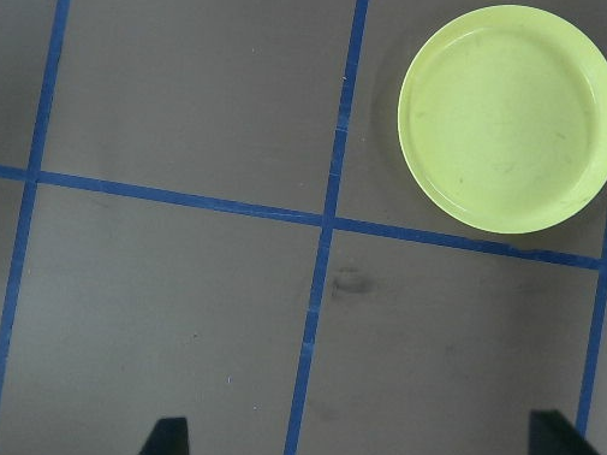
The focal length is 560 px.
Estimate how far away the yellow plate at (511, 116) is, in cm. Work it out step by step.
Physical span ≈ 18.5 cm
Edges: (510, 5), (510, 234)
Span in pixels = 234 - 5 = 229 px
Depth = focal length * physical span / span in pixels = 560 * 18.5 / 229 = 45.2 cm
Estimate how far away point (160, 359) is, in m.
0.454
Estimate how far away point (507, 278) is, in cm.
46.4
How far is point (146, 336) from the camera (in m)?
0.454
